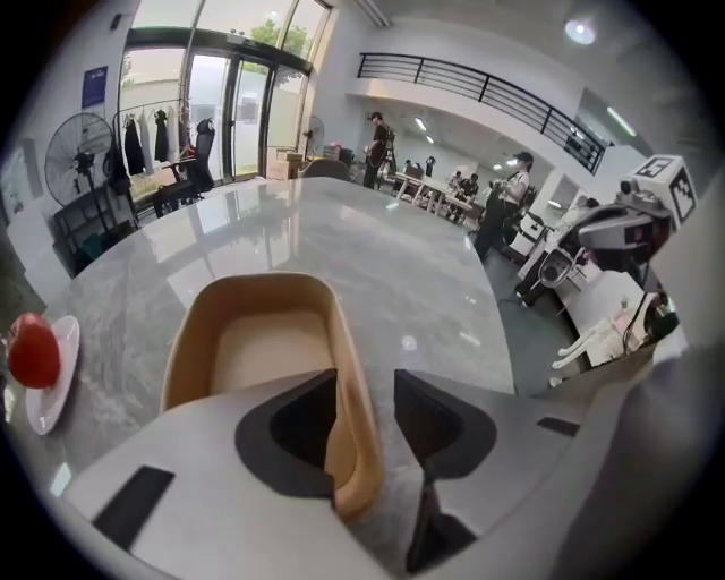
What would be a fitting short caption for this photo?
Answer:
Robot gripper over a marble-look table
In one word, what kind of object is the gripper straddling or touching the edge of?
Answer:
Container
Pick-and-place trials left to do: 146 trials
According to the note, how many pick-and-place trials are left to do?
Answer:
146 trials
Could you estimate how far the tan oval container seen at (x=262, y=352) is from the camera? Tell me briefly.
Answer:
12.3 cm.
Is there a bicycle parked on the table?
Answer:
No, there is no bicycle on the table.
